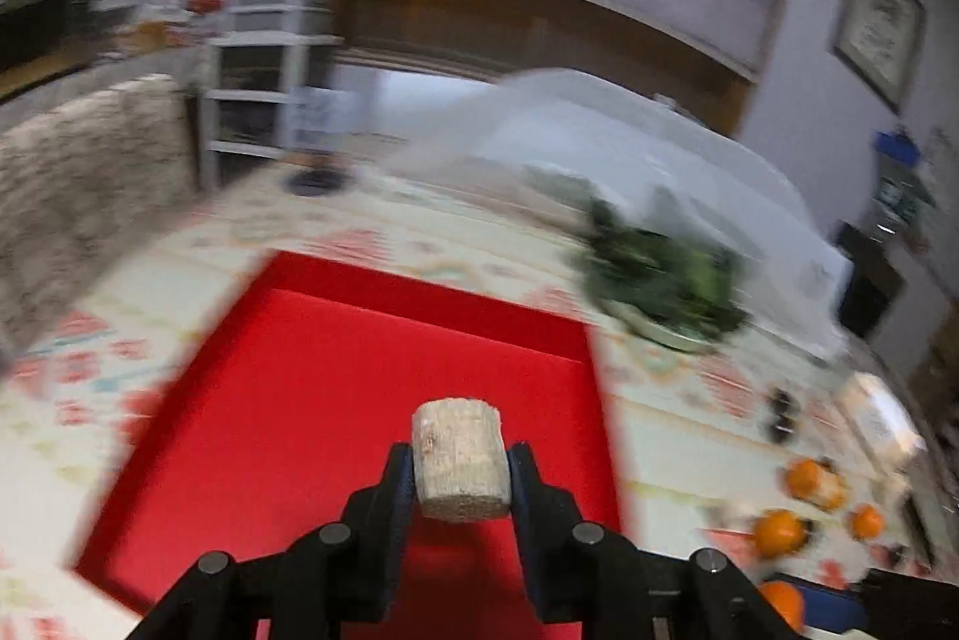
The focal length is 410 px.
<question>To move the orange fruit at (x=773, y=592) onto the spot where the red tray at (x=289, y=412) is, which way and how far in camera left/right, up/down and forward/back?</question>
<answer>Left: 226 millimeters, then up: 68 millimeters, then forward: 96 millimeters.</answer>
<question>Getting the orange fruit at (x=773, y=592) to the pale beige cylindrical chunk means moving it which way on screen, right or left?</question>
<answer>Left.</answer>
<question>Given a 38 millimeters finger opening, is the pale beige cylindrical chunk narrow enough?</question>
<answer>Yep.</answer>
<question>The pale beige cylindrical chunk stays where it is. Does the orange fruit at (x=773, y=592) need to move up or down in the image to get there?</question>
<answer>Up.</answer>
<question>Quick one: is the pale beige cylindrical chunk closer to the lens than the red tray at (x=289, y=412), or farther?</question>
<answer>Closer.</answer>
